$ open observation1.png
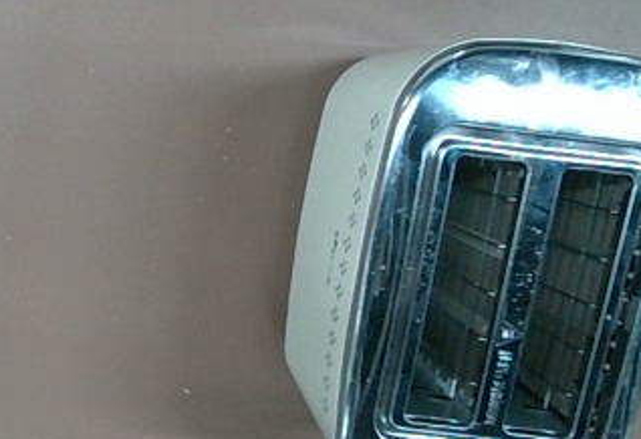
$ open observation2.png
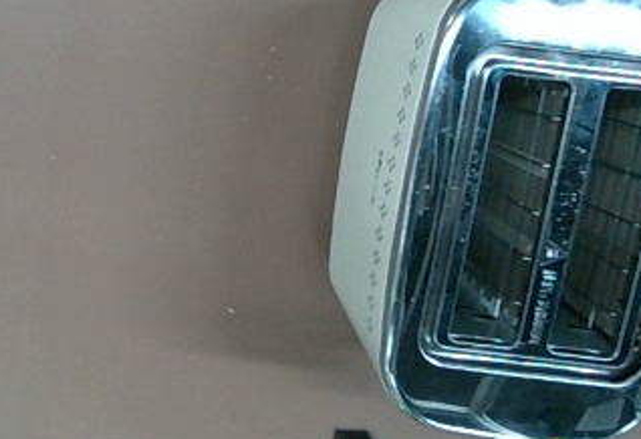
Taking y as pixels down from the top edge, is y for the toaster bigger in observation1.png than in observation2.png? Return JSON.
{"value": "yes"}
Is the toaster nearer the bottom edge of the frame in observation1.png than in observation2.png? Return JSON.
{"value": "yes"}
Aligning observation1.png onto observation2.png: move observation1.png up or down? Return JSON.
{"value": "up"}
